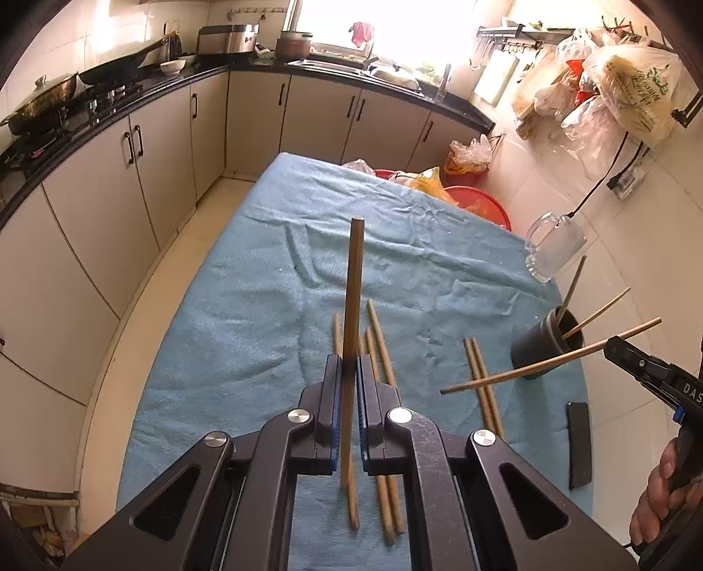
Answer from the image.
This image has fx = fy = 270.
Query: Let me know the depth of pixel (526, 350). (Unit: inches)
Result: Depth: 13.0 in.
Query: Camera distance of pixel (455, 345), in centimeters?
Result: Estimated at 34.4 cm.
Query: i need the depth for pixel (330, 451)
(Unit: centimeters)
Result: Close to 6.7 cm.
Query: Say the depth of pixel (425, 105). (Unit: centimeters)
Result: Around 109.0 cm.
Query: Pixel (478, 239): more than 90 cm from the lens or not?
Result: No.
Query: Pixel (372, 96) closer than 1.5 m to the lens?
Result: Yes.
